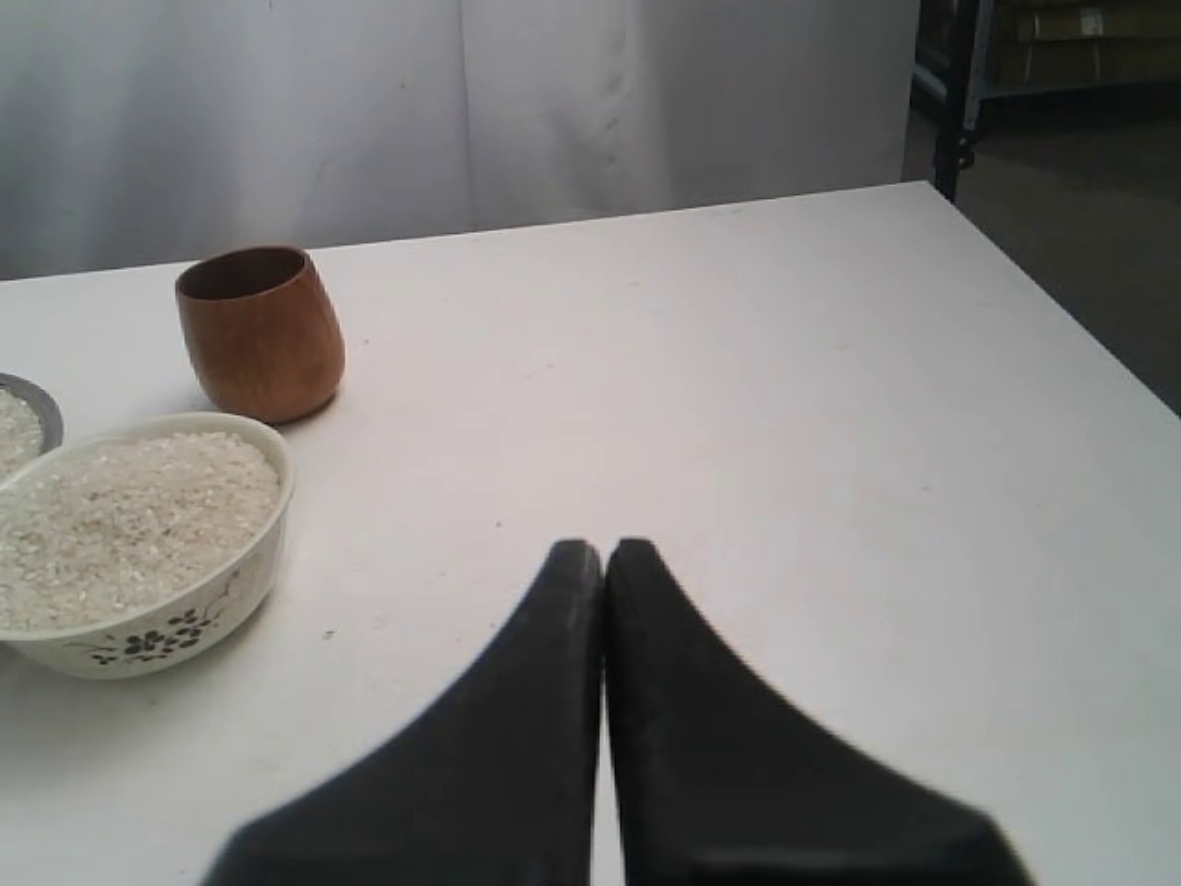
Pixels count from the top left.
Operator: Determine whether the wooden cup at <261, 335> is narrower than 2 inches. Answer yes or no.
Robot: No.
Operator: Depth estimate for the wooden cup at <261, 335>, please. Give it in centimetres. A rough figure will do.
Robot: 43
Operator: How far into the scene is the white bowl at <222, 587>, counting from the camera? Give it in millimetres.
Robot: 313
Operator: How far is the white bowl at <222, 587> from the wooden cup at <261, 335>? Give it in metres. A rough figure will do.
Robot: 0.16
